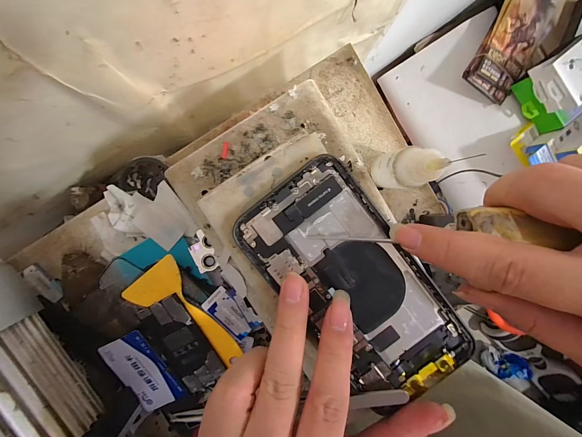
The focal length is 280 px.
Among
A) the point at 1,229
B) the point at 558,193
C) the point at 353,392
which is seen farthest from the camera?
the point at 1,229

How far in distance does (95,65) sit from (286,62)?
0.817ft

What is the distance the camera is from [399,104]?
74.9cm

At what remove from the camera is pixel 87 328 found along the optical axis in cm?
26.8

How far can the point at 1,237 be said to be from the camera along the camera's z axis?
14.34 inches

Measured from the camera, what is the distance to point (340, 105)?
0.919 feet

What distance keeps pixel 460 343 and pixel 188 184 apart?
8.39 inches

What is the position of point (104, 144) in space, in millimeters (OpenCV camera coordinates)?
(-211, -84, 316)

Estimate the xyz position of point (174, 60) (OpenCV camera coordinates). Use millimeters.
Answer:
(-106, -145, 253)

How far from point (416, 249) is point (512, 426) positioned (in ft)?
0.77

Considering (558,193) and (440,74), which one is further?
(440,74)

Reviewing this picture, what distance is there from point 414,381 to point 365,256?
0.08 m

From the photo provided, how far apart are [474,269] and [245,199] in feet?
0.39

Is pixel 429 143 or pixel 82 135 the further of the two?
pixel 429 143

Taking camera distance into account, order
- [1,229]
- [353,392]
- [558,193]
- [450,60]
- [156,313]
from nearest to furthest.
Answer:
[558,193]
[353,392]
[156,313]
[1,229]
[450,60]

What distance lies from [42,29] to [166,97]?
13.1 cm

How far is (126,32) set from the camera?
0.649 feet

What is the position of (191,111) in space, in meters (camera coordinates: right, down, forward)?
(-0.128, -0.138, 0.357)

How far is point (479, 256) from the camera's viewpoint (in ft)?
0.39

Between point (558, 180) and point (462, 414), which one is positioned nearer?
point (558, 180)

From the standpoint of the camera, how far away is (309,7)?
0.937ft

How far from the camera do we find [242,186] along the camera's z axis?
16.1 centimetres

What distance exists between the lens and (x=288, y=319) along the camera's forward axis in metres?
0.15
